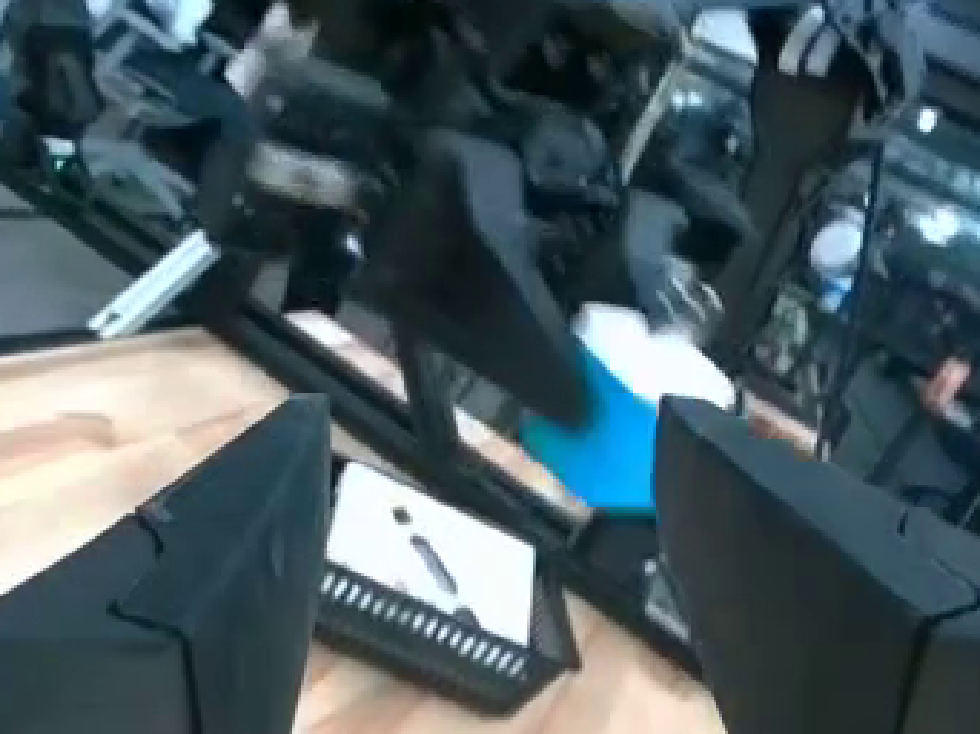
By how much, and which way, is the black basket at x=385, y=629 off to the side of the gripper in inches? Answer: The side-to-side move that centers the gripper on the black basket is 1.1 inches left.
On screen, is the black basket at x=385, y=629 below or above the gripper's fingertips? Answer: The black basket at x=385, y=629 appears below the gripper's fingertips in the photo.
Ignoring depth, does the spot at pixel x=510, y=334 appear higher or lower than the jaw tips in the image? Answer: The spot at pixel x=510, y=334 is higher in the image.
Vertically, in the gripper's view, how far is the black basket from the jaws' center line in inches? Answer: In the gripper frame, the vertical correction needed to align with the black basket is 10.2 inches down.
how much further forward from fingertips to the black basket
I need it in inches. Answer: Projected onto the approach axis, the distance from the fingertips to the black basket comes to 10.5 inches.
